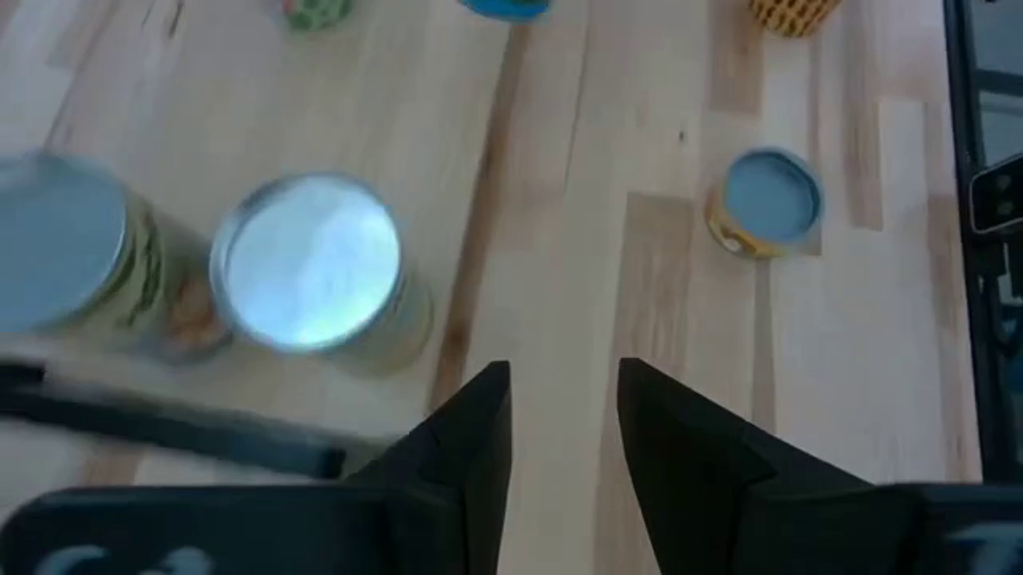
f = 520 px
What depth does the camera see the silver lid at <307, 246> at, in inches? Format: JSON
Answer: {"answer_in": 7.4}
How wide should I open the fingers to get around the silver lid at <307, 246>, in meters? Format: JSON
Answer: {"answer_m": 0.067}
